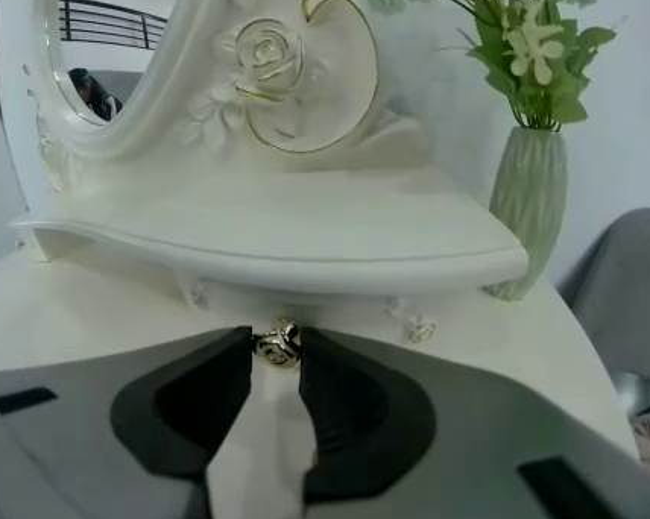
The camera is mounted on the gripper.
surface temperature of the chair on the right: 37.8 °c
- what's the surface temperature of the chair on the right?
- 37.8 °c
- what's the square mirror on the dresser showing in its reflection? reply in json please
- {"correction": "the mirror has a curved, rounded frame, it isn't square", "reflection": "dark horizontal railings and something dark lower down"}
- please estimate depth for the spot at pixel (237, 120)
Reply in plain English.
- About 17.0 cm.
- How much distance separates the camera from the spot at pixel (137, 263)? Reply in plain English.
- It's roughly 23.6 cm from the lens.
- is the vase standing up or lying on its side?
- standing upright
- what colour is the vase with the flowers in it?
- it's a pale green.
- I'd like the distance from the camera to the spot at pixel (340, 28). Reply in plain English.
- About 11.9 cm from the camera.
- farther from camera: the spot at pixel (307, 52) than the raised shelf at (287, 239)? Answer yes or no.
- yes
